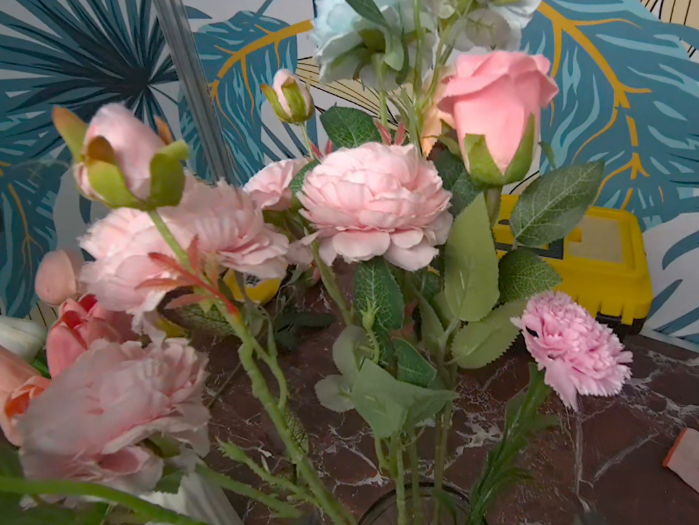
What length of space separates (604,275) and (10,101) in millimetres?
841

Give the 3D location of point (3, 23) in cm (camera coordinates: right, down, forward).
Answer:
(-44.6, -29.4, 71.8)

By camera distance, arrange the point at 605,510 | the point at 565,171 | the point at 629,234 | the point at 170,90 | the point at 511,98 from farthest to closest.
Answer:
the point at 170,90
the point at 629,234
the point at 605,510
the point at 565,171
the point at 511,98

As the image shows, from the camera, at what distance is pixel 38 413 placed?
0.635 ft

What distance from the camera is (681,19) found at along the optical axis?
45.0 centimetres

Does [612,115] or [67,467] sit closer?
[67,467]

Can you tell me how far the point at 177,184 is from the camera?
0.162m

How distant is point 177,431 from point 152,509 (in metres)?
0.028

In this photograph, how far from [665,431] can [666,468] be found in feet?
0.174

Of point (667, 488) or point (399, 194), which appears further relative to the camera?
point (667, 488)

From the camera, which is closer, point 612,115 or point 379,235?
point 379,235

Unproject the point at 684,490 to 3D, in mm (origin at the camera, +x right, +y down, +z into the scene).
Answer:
(399, 255, 443)

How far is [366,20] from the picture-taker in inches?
9.42

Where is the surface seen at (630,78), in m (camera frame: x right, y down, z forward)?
(0.358, -0.220, 0.508)

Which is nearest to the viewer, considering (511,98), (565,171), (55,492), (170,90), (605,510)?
(55,492)

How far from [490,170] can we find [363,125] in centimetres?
10.6

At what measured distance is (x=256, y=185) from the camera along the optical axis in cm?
31.6

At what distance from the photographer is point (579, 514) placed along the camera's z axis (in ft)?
1.481

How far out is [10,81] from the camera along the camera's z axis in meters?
0.740

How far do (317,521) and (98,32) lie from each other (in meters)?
0.894

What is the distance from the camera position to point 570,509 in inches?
17.98

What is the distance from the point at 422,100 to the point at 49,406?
0.215m

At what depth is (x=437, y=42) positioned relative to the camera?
24.7cm
